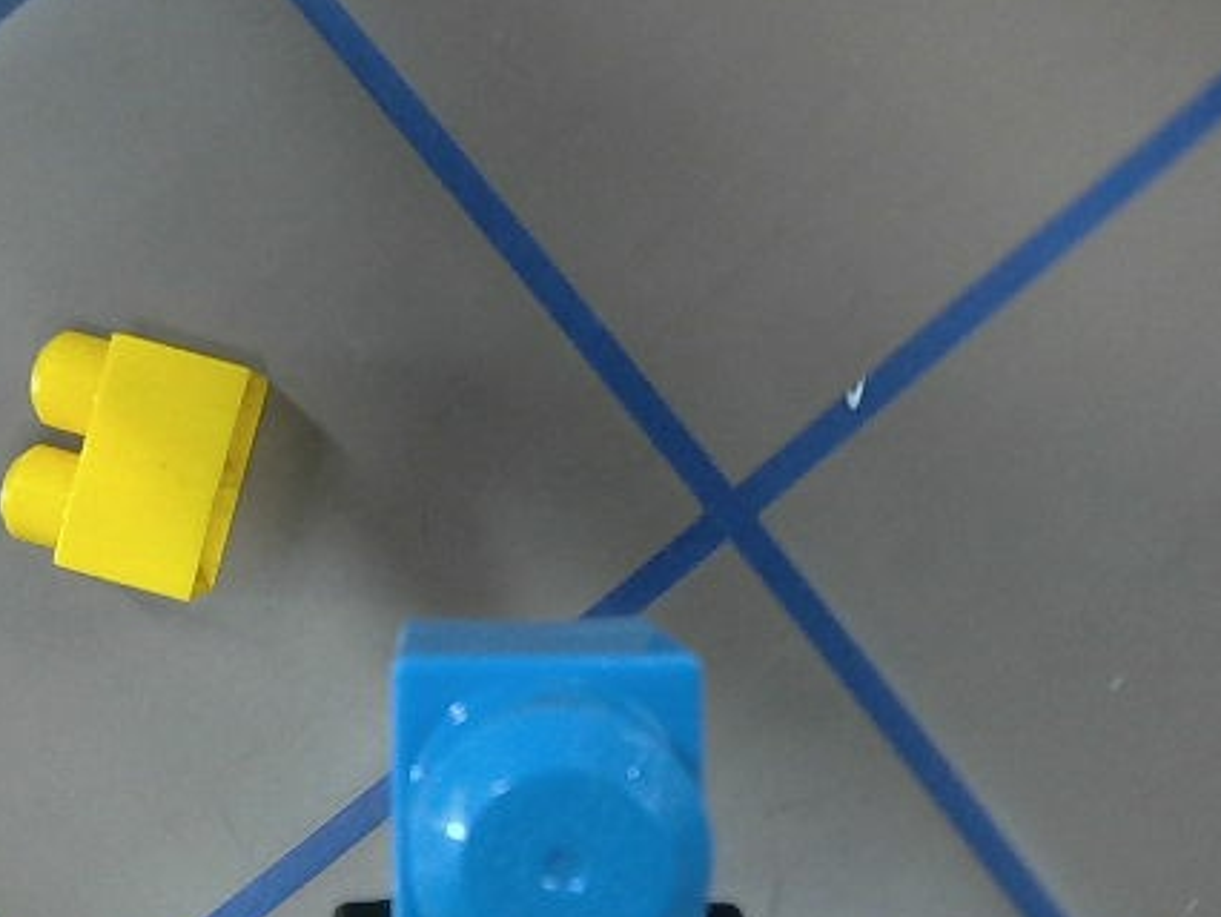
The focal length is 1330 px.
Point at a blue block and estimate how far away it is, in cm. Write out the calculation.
Location: (546, 780)
Endpoints: (396, 901), (706, 901)
Size in pixels = 706 - 396 = 310 px
Actual size ~ 3.2 cm
Depth = focal length * actual size / size in pixels = 1330 * 3.2 / 310 = 13.7 cm
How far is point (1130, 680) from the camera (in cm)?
39.3
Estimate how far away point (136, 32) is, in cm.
38.5
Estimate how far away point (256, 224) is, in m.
0.389
